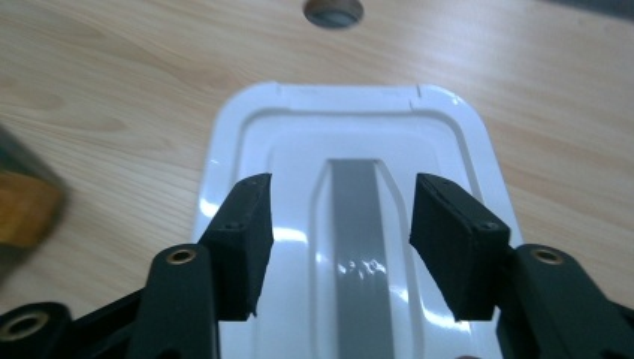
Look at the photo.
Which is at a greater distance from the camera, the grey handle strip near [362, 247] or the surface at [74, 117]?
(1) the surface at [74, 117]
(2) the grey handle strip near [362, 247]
(1)
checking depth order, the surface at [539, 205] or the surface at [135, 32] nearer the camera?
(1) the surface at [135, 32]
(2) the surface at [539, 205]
(2)
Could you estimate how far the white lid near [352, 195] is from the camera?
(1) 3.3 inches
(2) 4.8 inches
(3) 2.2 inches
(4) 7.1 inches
(4)
